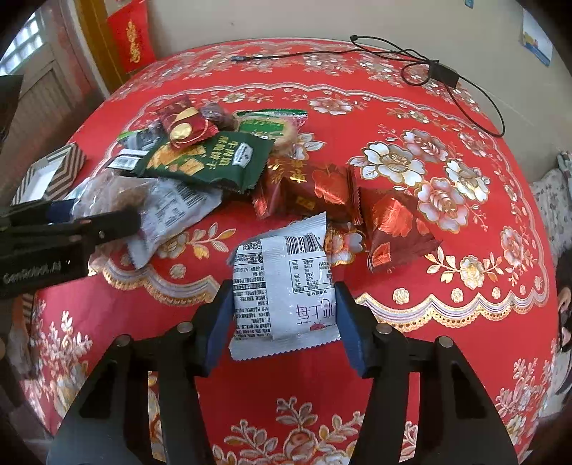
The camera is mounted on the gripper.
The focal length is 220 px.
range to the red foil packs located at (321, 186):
0.130 m
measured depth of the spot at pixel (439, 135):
0.193 m
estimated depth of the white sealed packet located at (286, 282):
0.109 m
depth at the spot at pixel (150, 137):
0.162 m
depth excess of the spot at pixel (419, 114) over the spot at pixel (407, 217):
0.103 m
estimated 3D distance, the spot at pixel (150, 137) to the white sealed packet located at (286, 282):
0.176 m
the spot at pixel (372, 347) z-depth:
0.068 m
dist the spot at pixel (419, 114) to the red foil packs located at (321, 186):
0.212 m
